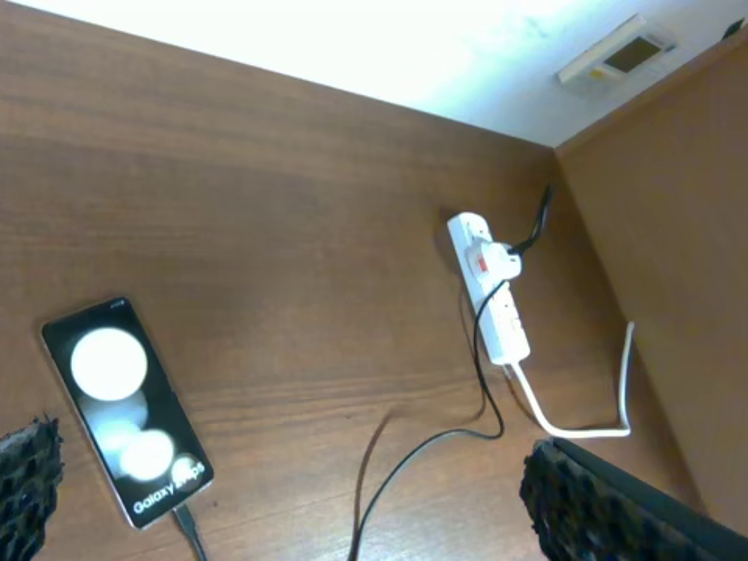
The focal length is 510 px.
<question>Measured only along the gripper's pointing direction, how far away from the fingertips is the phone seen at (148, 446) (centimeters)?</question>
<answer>21.5 cm</answer>
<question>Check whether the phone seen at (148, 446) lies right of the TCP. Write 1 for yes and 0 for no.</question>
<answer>0</answer>
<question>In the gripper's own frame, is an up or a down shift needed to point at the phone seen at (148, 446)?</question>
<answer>down</answer>
